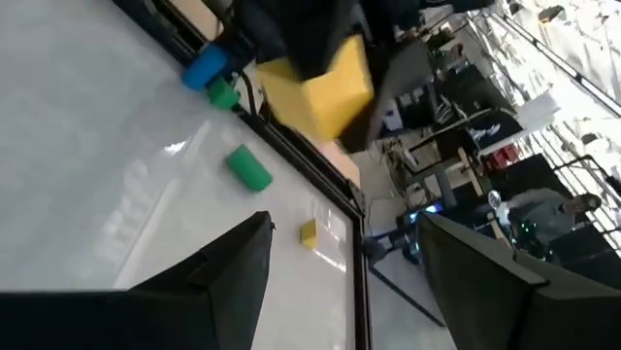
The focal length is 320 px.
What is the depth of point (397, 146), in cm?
431.2
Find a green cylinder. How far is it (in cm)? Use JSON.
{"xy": [253, 175], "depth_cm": 41.1}
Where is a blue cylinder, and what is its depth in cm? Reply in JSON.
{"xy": [208, 64], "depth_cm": 40.9}
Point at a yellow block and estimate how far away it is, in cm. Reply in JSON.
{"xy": [315, 105], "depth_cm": 11.9}
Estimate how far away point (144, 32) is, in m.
0.403
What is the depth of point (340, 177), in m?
0.629
